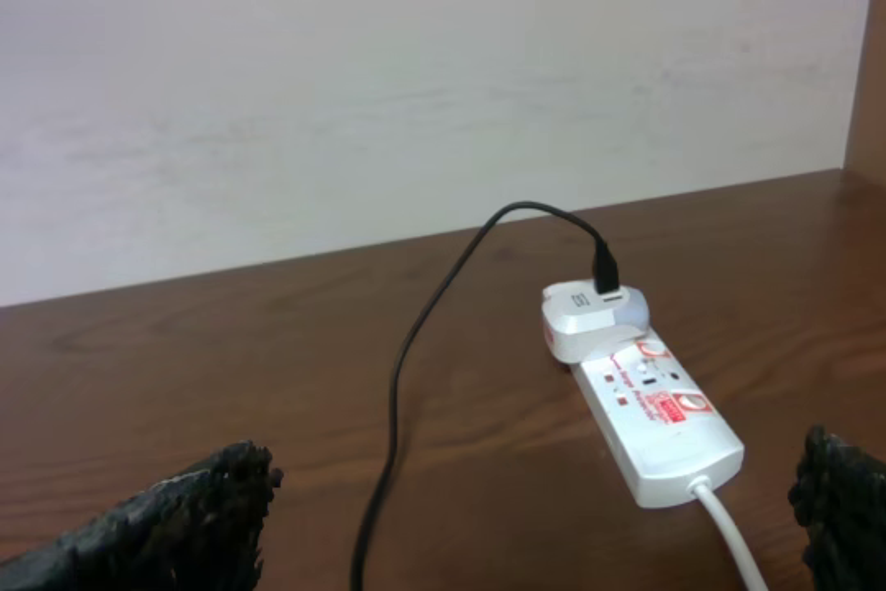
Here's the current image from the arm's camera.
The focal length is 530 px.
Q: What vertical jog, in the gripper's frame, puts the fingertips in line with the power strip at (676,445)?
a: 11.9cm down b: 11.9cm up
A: a
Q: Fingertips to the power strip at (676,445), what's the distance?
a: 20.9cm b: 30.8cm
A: a
